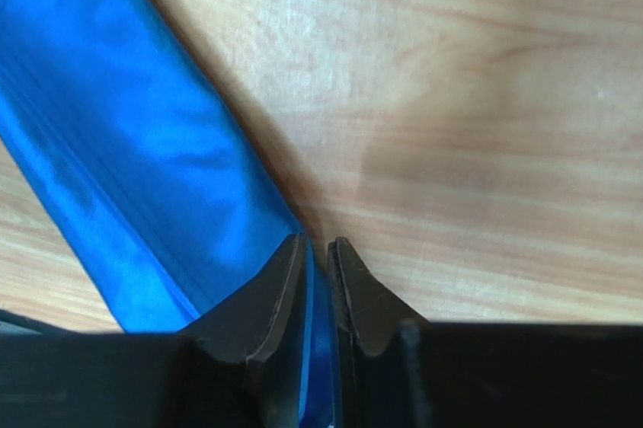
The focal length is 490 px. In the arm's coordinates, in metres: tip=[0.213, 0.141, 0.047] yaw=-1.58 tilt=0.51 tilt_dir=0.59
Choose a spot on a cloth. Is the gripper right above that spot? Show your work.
Cloth: at (27, 5)
Where the gripper would land: (344, 194)
Gap right in the picture ≈ -0.116 m
Gap up in the picture ≈ 0.064 m
Picture right, in the arm's axes = (cos(yaw), sin(yaw)) = (cos(-1.58), sin(-1.58)) = (-0.009, -1.000)
Picture up, in the arm's axes = (-sin(yaw), cos(yaw)) = (1.000, -0.009)
Move = gap right × picture right + gap up × picture up = -0.116 × (-0.009, -1.000) + 0.064 × (1.000, -0.009) = (0.065, 0.115) m
Target = tip + move = (0.213, 0.141) + (0.065, 0.115) = (0.278, 0.256) m
Length of the move = √(0.065² + 0.115²) = 0.132 m
Lined up (within 0.02 m)? 0.132 ≥ 0.02, so no
